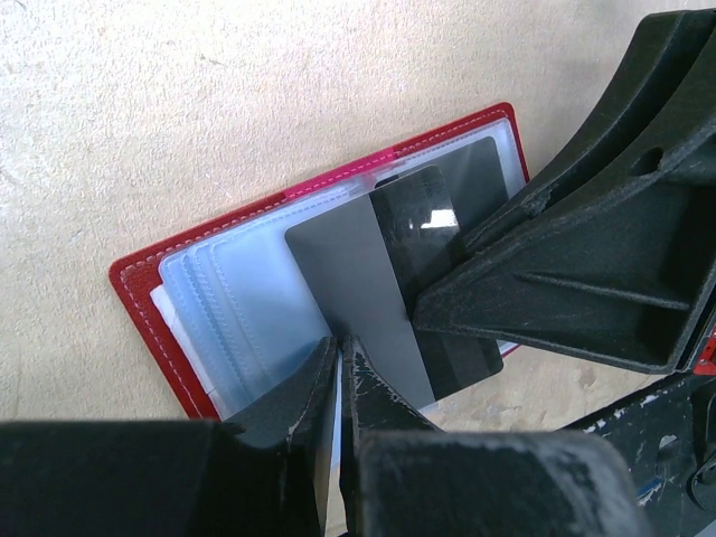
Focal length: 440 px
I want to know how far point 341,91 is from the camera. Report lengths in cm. Depth: 14.9 centimetres.
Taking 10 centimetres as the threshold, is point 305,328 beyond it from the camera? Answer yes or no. yes
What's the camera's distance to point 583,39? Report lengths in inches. Its depth is about 7.6 inches.
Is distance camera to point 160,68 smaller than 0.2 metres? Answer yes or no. yes
